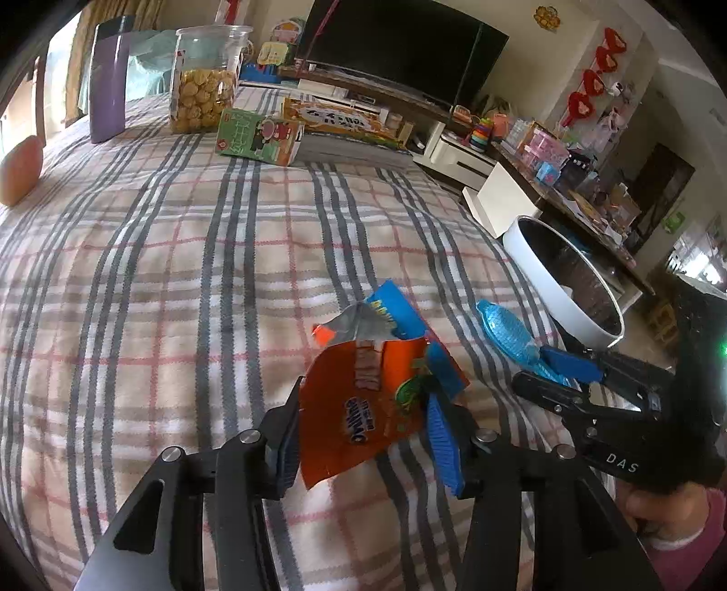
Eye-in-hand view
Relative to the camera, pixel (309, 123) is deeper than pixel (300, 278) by 0.111 meters.
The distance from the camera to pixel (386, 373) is 0.101 meters.
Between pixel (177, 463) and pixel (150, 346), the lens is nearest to pixel (177, 463).
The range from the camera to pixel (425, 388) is 0.103 meters.
